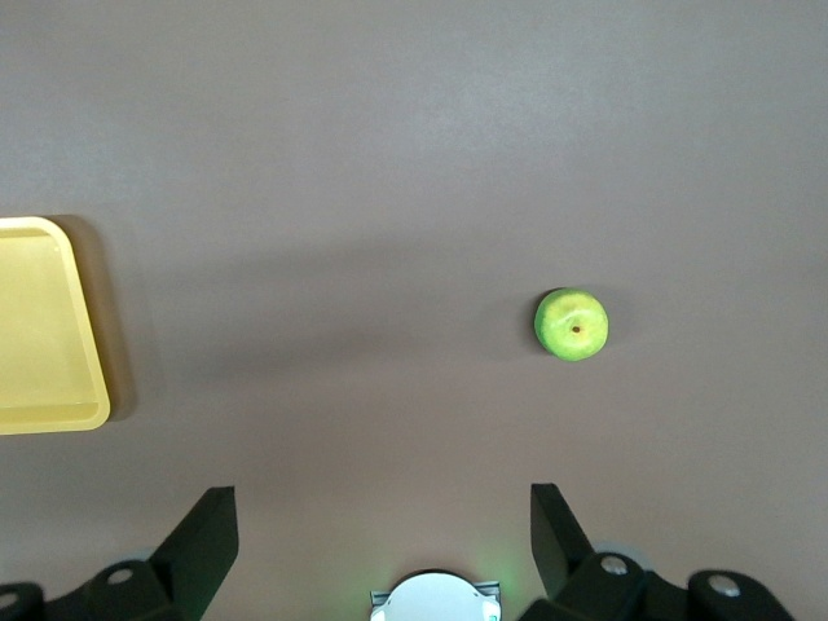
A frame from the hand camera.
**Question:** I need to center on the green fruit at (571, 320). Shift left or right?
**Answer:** I'd say right.

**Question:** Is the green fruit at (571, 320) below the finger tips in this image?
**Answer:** No.

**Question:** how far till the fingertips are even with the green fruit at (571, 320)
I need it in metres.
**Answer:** About 0.381 metres, forward only.

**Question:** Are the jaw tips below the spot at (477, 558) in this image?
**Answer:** No.

